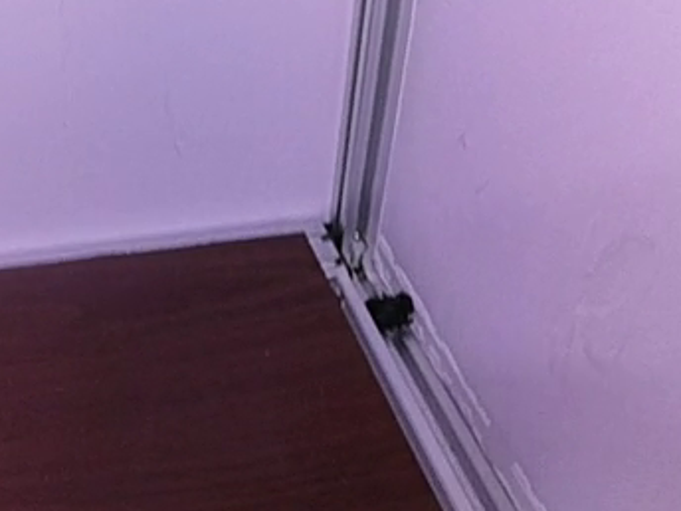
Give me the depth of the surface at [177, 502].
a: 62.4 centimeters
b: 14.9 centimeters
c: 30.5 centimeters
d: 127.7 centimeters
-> c
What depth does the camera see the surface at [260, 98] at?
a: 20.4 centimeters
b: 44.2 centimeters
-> b
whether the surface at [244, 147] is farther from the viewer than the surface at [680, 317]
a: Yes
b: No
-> a
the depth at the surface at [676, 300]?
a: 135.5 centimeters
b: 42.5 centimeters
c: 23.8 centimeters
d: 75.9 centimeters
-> c
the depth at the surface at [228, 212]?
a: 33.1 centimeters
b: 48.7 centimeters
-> b
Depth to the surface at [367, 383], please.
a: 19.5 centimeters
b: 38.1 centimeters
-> b
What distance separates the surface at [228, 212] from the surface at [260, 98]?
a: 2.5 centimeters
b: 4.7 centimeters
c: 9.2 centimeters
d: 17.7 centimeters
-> c
